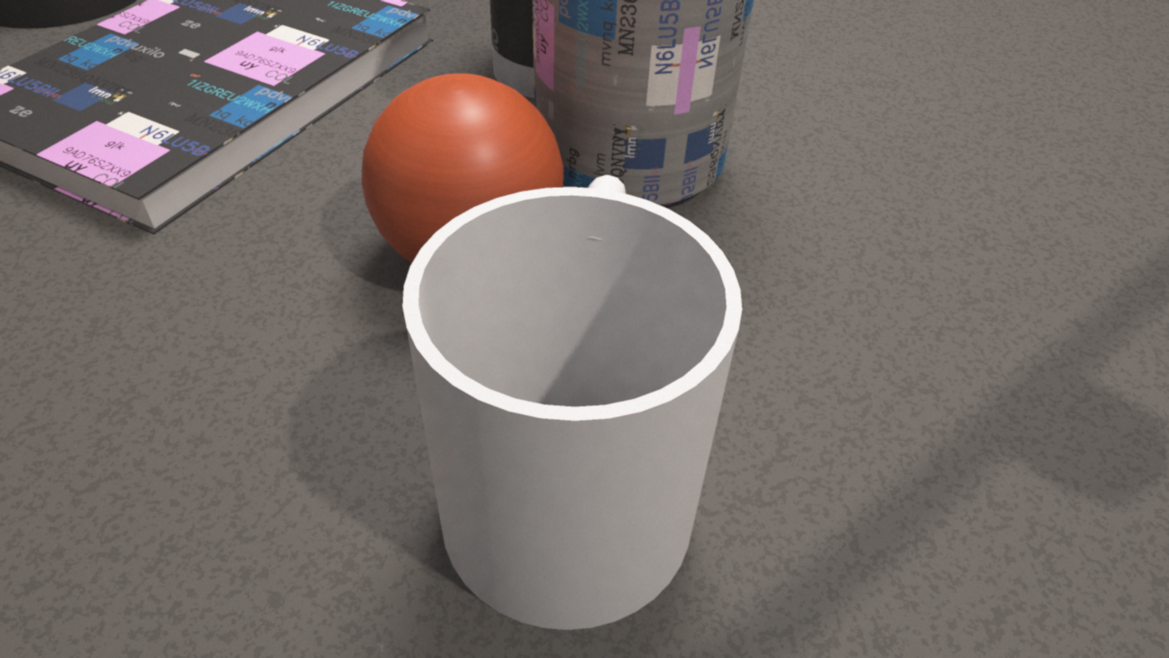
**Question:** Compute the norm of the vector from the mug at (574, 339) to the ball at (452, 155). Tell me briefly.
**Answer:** 2.7 inches

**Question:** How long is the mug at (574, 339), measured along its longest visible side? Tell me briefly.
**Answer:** It's 4.2 inches long.

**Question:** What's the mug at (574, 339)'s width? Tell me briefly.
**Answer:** Close to 2.5 inches.

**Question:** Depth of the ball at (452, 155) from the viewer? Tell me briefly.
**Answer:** Looks like 9.7 inches.

